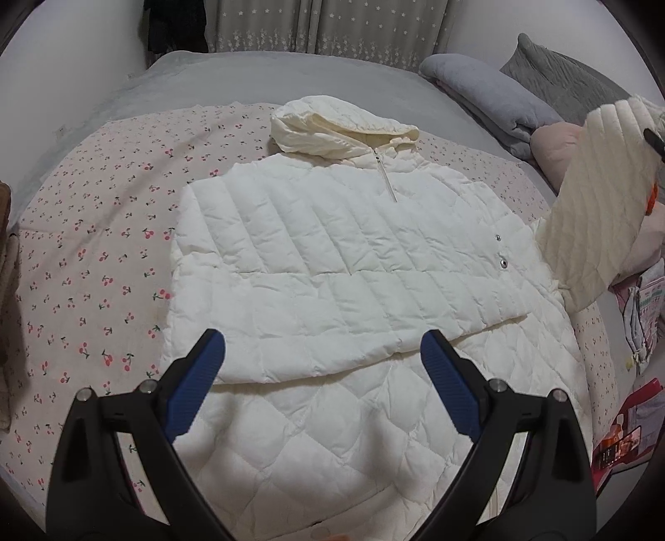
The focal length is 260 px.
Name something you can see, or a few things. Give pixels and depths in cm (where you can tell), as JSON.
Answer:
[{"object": "white quilted hooded jacket", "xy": [333, 266], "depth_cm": 21.6}, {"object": "cherry-print sheet", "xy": [96, 250]}]

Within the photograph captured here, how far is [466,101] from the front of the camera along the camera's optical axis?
29.32 inches

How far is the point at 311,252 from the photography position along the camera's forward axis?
219mm

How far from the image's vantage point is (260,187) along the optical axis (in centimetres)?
24.7

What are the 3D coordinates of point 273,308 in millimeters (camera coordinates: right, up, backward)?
(-37, -32, -189)

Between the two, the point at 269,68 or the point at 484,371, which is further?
the point at 269,68

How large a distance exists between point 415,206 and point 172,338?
28.0 cm

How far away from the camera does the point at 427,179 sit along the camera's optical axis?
349mm

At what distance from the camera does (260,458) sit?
14.0 cm

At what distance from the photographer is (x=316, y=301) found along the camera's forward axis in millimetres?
197

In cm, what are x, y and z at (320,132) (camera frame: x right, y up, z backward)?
(-0.3, 17.8, -30.9)

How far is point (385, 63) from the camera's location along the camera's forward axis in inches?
64.76

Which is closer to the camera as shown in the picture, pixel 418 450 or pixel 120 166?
pixel 418 450

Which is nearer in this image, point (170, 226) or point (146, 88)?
point (170, 226)

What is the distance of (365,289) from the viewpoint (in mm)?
208

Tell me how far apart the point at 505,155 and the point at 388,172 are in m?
0.554

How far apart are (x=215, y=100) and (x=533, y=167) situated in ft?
3.211

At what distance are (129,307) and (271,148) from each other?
306mm
